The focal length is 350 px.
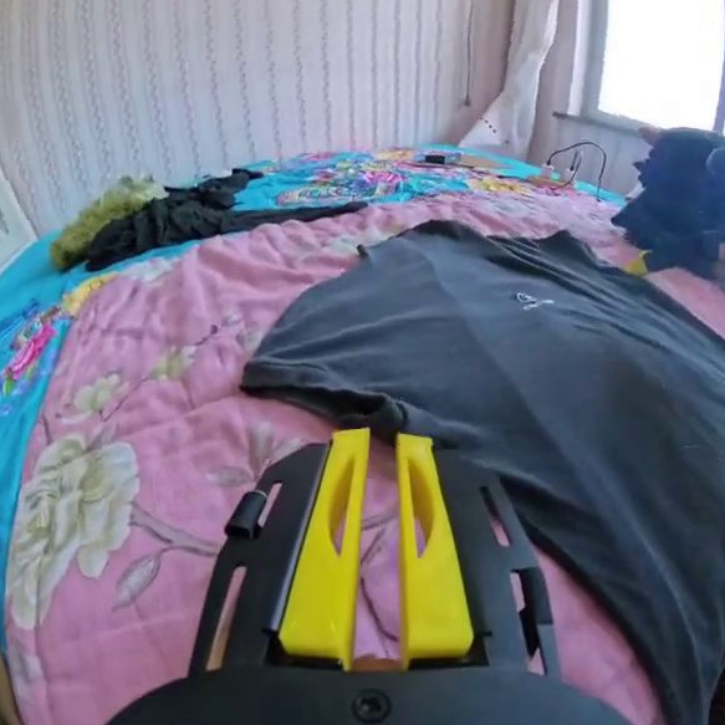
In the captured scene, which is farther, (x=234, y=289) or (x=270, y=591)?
(x=234, y=289)

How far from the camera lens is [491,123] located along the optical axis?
5.765ft

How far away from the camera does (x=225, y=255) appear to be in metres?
0.532

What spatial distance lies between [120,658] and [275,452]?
168 mm

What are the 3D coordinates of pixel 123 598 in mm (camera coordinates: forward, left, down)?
(147, 147, 131)

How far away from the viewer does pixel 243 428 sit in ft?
0.854

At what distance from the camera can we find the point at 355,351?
1.030 feet

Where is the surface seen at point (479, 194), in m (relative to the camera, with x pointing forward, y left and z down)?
(0.862, -0.300, -0.459)

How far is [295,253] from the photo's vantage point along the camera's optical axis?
517 millimetres

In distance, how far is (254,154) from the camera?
1565 mm

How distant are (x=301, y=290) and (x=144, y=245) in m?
0.497

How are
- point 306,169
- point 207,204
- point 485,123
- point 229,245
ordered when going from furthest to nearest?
1. point 485,123
2. point 306,169
3. point 207,204
4. point 229,245

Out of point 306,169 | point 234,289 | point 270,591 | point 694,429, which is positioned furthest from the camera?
point 306,169

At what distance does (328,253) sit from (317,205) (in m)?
0.353

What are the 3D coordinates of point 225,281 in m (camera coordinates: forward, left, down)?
(0.456, 0.184, -0.114)

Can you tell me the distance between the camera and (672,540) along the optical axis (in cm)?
15.7

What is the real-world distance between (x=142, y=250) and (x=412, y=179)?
0.766m

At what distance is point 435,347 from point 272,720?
0.299 meters

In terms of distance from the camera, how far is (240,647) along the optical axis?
49mm

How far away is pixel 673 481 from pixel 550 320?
0.215m

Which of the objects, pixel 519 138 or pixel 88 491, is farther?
pixel 519 138

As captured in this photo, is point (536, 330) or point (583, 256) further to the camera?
point (583, 256)

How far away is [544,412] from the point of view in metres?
0.244
